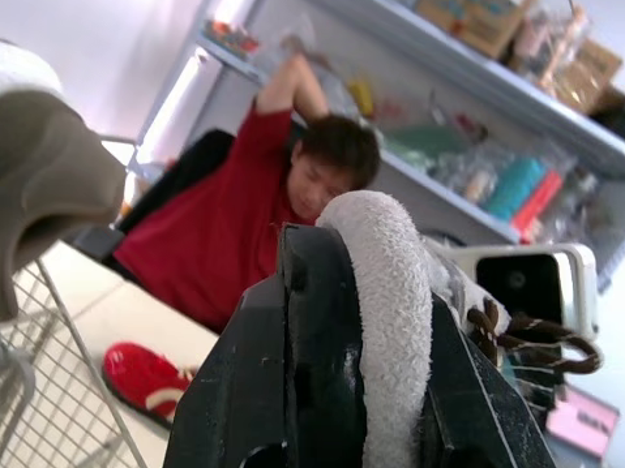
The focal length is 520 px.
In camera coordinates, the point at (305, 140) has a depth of one hundred twelve centimetres.
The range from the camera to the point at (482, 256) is twenty-four centimetres.
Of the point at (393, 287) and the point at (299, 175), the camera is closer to the point at (393, 287).
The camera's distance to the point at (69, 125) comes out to twenty-two centimetres.
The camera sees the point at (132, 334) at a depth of sixty-one centimetres.
